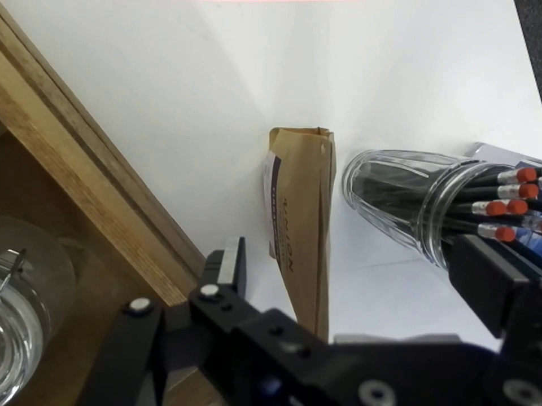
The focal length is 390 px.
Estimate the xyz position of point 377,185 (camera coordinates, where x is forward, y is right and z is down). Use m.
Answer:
(0.307, 0.085, -0.014)

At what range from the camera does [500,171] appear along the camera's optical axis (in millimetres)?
221

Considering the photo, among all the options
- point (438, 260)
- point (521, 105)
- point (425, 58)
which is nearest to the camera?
point (438, 260)

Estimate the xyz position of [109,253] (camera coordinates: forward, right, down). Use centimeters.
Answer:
(32.3, -13.5, 4.2)

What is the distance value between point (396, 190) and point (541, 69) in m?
1.393

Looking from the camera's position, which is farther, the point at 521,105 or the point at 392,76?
the point at 521,105

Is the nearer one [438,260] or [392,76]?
[438,260]

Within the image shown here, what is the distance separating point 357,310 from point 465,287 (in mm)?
279

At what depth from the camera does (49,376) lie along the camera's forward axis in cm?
33.5

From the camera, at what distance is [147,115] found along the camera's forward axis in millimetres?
306

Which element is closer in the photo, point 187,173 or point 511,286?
point 511,286

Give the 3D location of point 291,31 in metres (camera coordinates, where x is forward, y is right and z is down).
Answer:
(0.321, 0.017, -0.143)

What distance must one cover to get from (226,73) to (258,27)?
0.045m

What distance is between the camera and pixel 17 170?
288mm

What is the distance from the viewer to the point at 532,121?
0.418 metres

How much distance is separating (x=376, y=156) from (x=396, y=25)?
4.77 inches

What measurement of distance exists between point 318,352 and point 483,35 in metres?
0.400

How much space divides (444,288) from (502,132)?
182 millimetres

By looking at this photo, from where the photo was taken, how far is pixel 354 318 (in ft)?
1.364

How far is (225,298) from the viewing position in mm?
111

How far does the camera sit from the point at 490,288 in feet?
0.429

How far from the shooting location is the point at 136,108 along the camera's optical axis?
0.303m

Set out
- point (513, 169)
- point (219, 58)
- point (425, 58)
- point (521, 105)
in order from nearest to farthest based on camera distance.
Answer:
point (513, 169)
point (219, 58)
point (425, 58)
point (521, 105)
